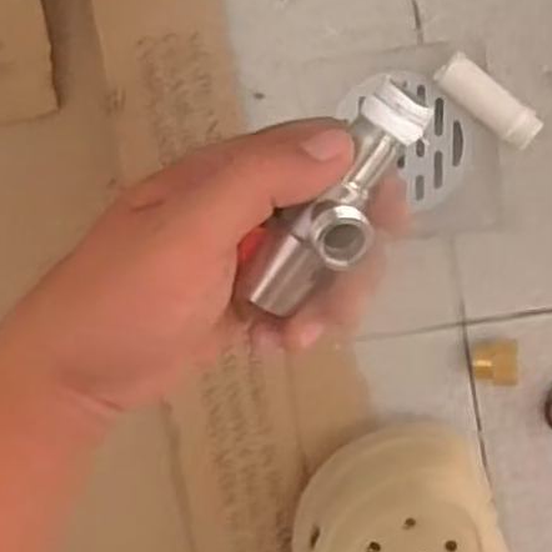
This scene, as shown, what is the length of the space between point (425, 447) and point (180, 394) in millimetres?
139

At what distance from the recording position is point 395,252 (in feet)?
1.559

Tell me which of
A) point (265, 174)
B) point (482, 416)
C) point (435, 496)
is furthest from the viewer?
point (482, 416)

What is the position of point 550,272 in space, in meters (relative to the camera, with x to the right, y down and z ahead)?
(0.148, -0.001, 0.451)

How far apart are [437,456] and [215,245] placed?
0.734 feet

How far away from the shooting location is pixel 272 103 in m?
0.467

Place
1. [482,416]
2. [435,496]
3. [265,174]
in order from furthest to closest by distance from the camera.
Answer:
[482,416] > [435,496] > [265,174]

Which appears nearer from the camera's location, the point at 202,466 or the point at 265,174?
the point at 265,174

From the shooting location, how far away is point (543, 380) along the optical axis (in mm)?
466

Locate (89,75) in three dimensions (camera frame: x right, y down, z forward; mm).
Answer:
(-97, -107, 476)

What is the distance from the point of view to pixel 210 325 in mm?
283

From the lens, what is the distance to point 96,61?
469 millimetres

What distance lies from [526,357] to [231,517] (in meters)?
0.190

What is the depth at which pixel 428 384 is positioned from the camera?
1.583ft

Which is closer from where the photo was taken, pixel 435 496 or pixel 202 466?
pixel 435 496

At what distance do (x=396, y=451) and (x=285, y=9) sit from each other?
0.781ft

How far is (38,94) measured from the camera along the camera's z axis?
0.478 metres

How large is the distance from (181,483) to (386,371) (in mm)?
130

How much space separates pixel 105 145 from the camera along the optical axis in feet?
1.598

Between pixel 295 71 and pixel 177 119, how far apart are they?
0.220 feet

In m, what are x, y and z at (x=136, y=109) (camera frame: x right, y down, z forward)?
(-0.072, -0.088, 0.471)

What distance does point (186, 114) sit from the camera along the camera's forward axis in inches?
18.45
